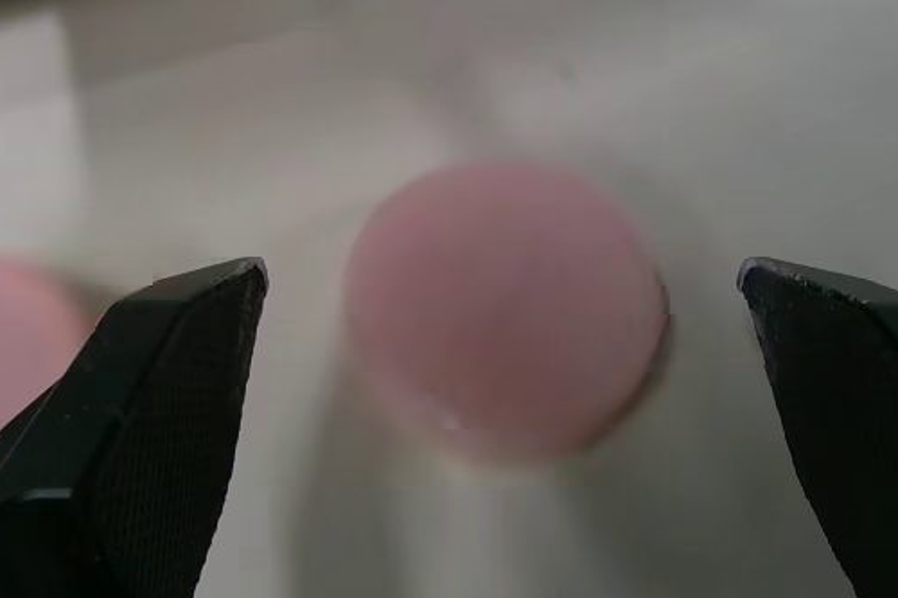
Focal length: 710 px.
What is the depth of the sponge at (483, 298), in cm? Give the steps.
True size ≈ 5.7 cm
Edges: (357, 237), (645, 376)
Apparent size = √((645 - 357)² + (376 - 237)²) = 320 px
Depth = focal length · true size / apparent size = 710 · 5.7 / 320 = 12.6 cm
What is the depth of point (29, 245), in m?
0.14
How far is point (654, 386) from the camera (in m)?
0.12
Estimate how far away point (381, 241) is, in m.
0.14
